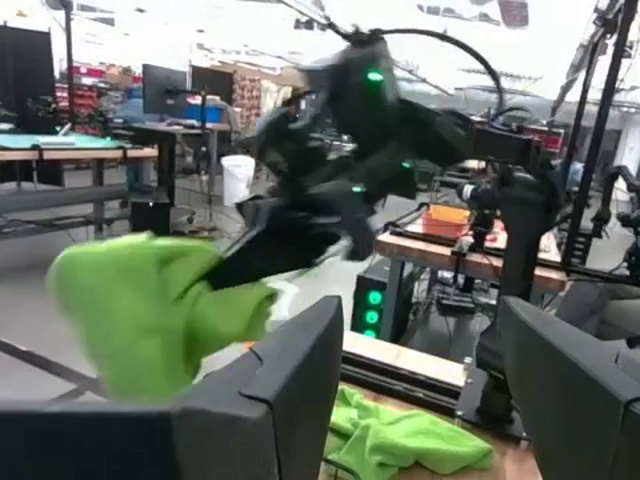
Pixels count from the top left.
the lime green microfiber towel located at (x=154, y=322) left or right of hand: left
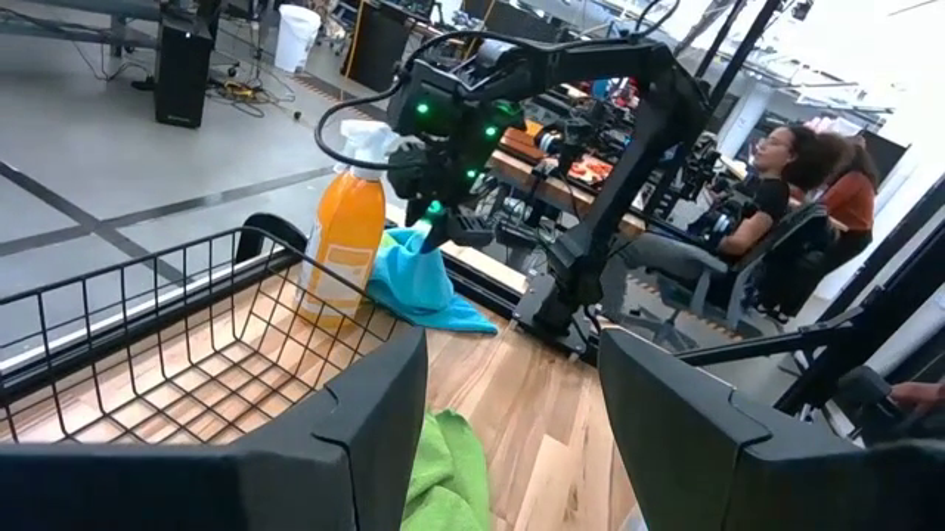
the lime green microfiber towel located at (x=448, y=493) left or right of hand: left
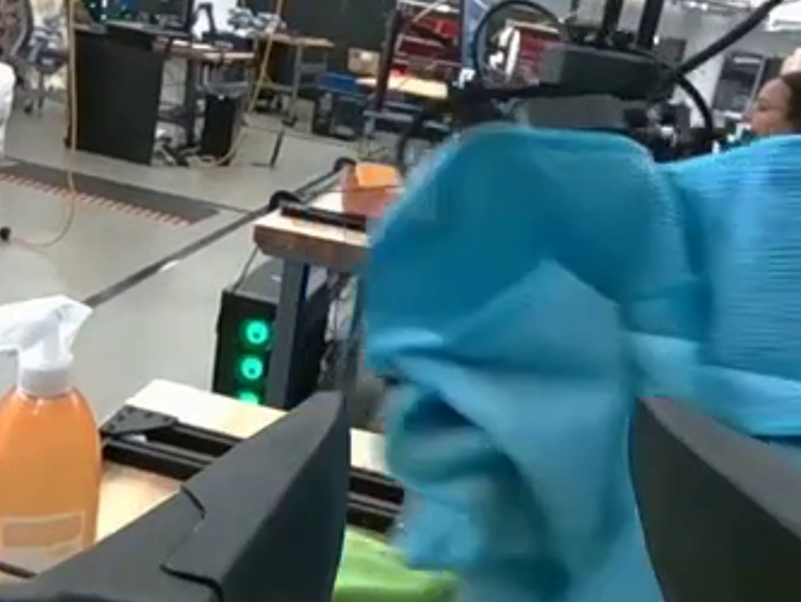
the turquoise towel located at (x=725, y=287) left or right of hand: right
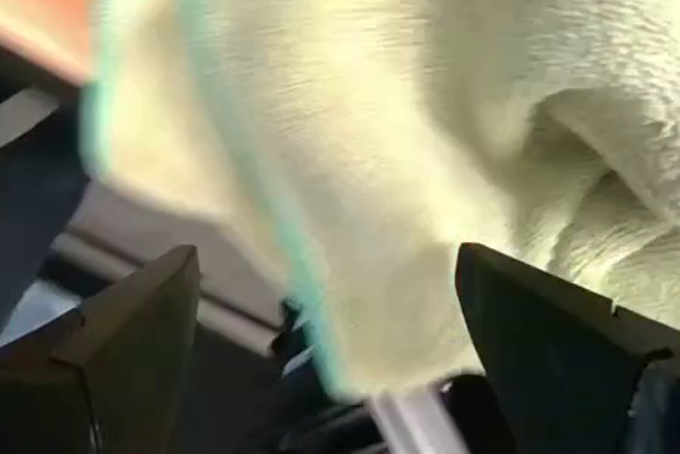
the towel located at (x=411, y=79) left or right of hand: right
